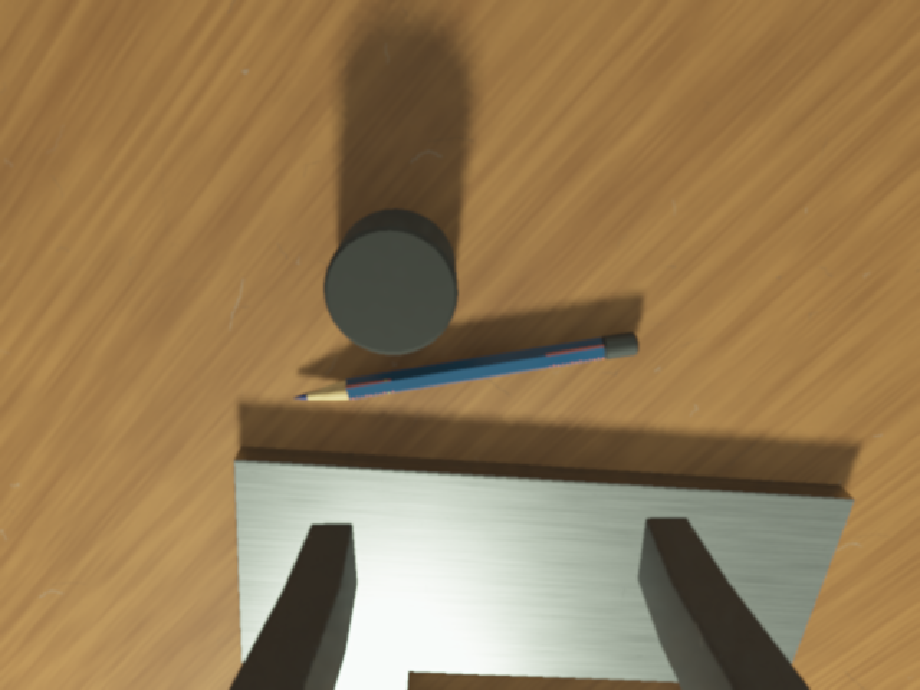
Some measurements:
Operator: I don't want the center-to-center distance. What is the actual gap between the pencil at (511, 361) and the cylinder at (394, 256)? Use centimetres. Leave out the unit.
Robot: 1.4
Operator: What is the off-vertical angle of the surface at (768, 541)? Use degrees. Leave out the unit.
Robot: 90
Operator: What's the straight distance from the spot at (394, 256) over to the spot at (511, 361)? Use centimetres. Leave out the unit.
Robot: 5.5
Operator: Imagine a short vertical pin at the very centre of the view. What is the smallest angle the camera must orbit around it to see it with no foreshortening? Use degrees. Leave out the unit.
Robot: 68
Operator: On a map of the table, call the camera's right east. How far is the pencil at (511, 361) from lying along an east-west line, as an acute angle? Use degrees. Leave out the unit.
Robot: 9
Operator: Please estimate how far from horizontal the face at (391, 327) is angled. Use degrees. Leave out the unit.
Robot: 0
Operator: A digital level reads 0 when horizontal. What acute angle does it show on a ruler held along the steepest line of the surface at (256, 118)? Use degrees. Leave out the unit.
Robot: 0
